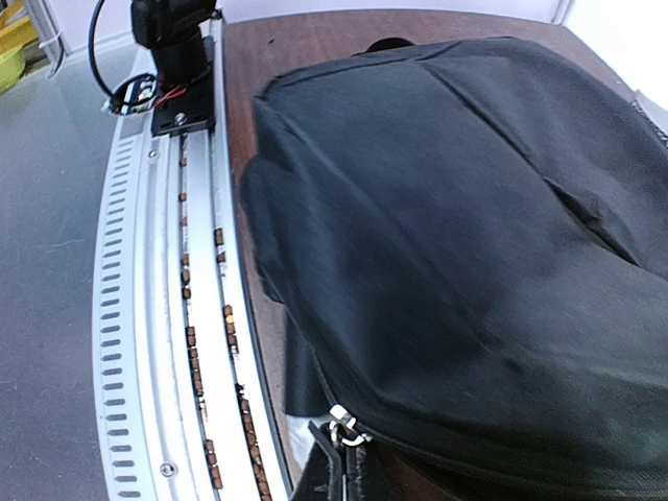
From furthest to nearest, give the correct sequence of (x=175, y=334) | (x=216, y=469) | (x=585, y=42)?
(x=585, y=42) → (x=175, y=334) → (x=216, y=469)

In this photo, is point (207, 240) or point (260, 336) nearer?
point (260, 336)

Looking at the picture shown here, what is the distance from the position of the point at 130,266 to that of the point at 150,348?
0.071m

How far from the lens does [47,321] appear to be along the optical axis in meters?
0.221

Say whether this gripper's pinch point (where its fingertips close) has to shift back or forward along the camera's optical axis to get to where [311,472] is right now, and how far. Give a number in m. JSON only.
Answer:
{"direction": "back", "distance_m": 0.026}

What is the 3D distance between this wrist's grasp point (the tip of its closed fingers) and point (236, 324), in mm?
163

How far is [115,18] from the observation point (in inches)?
16.44

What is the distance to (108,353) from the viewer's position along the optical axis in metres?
0.216

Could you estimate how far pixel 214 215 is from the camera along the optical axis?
0.280 meters

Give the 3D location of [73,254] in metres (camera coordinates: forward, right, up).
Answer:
(0.252, -0.234, -0.005)

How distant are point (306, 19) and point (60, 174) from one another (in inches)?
15.69

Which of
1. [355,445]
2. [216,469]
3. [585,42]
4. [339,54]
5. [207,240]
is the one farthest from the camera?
[585,42]

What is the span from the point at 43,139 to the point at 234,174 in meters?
0.289

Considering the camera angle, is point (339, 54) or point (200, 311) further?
point (339, 54)

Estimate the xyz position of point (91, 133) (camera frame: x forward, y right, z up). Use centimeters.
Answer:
(32.4, -28.6, 13.3)

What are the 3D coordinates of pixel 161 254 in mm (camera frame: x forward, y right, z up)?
(258, -142, -5)

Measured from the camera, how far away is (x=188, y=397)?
0.688ft

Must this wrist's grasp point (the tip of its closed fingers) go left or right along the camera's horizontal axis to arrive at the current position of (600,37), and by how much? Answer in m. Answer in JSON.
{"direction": "right", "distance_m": 0.550}

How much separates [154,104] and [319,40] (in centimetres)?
23.3

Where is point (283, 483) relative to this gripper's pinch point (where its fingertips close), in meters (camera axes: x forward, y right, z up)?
(0.095, -0.037, -0.094)

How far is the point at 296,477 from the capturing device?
191mm

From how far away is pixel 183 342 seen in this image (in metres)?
0.228

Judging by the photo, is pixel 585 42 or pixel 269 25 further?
pixel 585 42

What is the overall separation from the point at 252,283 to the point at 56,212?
0.224 m

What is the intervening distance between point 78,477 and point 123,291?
15.0 centimetres

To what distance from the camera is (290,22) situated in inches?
17.65

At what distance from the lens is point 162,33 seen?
0.868 feet
